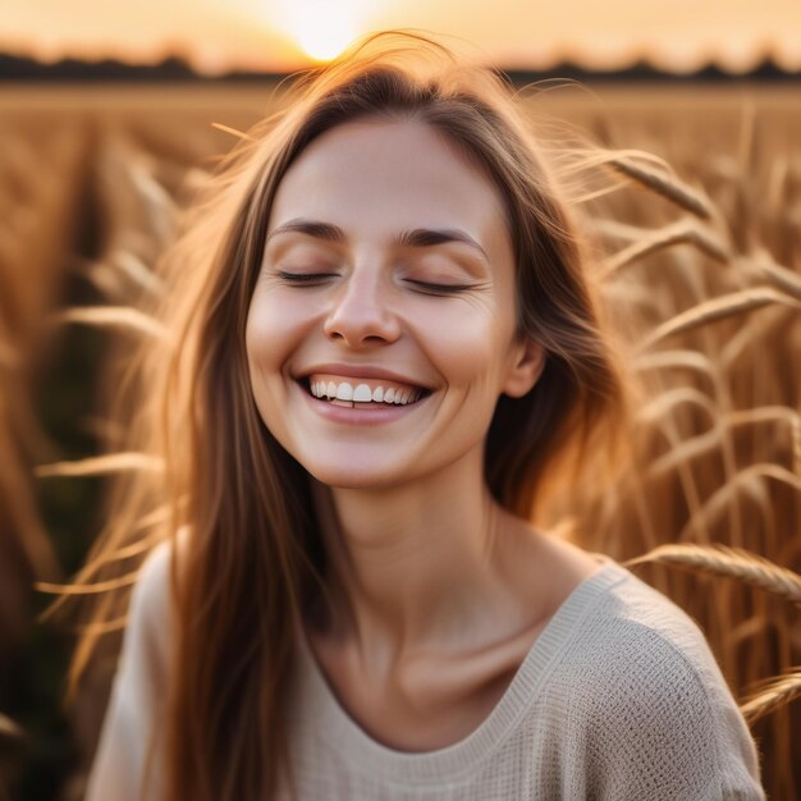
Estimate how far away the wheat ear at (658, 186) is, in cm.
67.8
